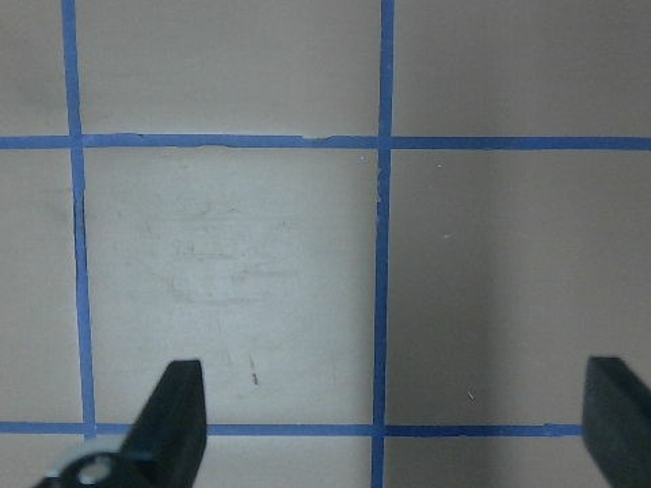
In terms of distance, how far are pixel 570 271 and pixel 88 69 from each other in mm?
408

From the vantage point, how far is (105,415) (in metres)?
0.515

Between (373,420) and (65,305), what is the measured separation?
0.860 feet

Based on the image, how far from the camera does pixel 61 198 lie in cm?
49.6

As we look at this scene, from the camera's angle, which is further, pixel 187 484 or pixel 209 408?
pixel 209 408

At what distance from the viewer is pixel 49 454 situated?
520 millimetres

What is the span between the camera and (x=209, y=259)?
1.639 ft

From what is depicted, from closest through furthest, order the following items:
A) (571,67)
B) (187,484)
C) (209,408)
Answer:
(187,484) → (571,67) → (209,408)

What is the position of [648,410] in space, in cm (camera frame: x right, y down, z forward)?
(5.9, 3.0, 11.5)

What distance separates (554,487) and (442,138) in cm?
29.7

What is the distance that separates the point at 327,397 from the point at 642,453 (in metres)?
0.410

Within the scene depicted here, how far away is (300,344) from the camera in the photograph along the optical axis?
50.6cm

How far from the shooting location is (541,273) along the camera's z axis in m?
0.497

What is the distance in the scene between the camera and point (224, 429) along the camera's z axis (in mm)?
514

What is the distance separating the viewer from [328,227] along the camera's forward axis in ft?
1.624

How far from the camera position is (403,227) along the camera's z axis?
49.4 cm

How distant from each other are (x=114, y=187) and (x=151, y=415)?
40.6cm

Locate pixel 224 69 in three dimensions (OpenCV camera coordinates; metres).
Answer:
(-0.078, -0.134, 0.482)

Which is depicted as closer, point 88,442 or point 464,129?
point 464,129

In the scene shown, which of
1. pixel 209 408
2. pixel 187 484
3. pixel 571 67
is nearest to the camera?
pixel 187 484

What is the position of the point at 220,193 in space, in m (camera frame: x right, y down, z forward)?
(-0.082, -0.040, 0.493)

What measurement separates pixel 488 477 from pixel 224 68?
0.389 meters

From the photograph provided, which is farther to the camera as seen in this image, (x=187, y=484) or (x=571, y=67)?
(x=571, y=67)
